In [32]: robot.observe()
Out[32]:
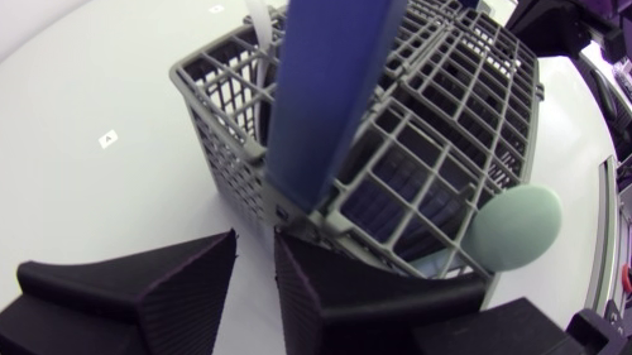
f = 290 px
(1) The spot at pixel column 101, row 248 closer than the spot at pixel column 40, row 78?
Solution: Yes
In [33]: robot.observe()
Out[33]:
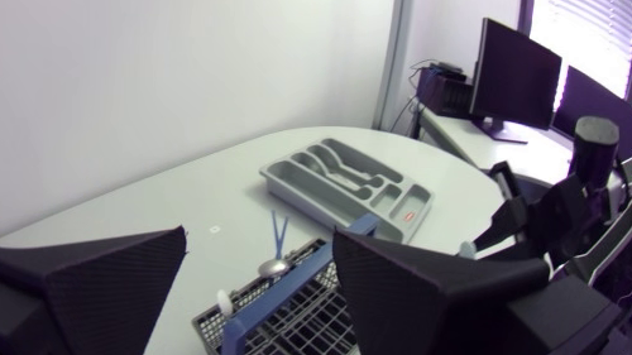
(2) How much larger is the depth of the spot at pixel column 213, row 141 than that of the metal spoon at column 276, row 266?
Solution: Approximately 46.8 cm.
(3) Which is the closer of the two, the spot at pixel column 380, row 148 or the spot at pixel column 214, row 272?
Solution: The spot at pixel column 214, row 272 is closer to the camera.
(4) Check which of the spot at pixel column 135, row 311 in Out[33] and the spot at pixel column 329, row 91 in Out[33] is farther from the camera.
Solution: The spot at pixel column 329, row 91 in Out[33] sits farther back.
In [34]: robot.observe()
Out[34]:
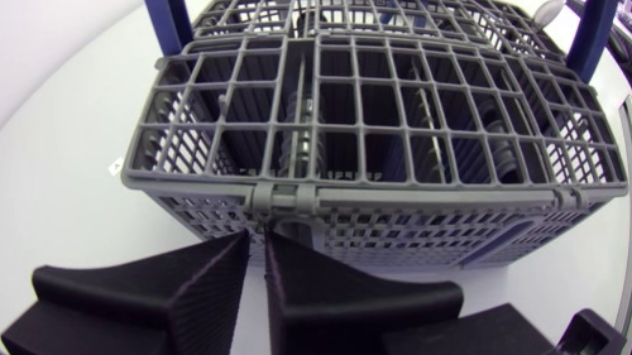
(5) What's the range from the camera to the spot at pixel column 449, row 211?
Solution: Maybe 8.6 cm.
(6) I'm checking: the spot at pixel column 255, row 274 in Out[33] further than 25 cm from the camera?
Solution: Yes
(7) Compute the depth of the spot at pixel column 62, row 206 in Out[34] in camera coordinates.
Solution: It's 20.5 cm away.
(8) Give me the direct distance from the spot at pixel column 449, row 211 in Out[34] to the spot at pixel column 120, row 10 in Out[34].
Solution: I get 64.9 cm.
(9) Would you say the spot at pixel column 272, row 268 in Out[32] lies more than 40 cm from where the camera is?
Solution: No
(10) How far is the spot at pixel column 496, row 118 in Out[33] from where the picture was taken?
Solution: Close to 118.8 cm.
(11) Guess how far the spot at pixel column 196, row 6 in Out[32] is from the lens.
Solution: The depth is 32.4 cm.
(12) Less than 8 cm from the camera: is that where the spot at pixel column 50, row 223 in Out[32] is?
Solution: No
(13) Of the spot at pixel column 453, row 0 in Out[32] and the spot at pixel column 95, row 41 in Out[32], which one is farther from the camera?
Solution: The more distant is the spot at pixel column 95, row 41 in Out[32].
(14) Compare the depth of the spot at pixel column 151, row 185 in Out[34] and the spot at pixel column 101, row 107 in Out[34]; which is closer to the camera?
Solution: Looks like the spot at pixel column 151, row 185 in Out[34].
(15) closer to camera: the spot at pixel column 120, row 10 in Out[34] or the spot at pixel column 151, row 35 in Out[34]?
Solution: It looks like the spot at pixel column 151, row 35 in Out[34] is nearer.
